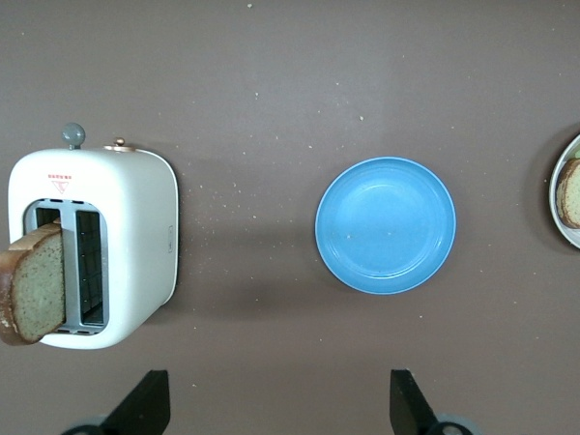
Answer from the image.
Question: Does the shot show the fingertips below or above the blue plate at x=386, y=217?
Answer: Below

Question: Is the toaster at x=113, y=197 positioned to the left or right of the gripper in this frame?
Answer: Left

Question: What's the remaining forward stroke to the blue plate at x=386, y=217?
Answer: About 38.6 cm

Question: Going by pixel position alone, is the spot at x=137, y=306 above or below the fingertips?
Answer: Above

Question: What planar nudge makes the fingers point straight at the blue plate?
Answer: Right by 12.8 cm; up by 5.6 cm

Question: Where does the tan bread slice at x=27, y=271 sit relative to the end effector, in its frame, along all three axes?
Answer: Left by 24.8 cm; up by 1.4 cm; forward by 18.3 cm

